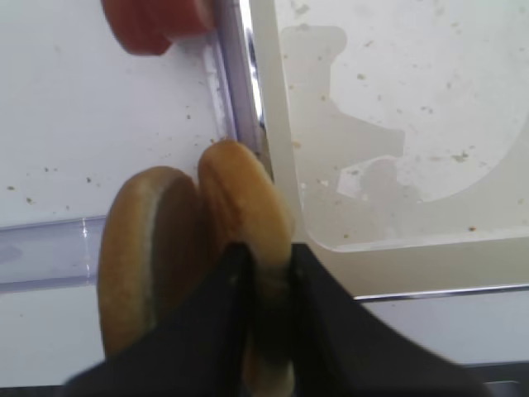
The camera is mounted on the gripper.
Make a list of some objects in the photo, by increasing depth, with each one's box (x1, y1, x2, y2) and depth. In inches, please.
red plastic object: [102, 0, 214, 55]; 4.7 in
white plastic tray: [251, 0, 529, 297]; 6.7 in

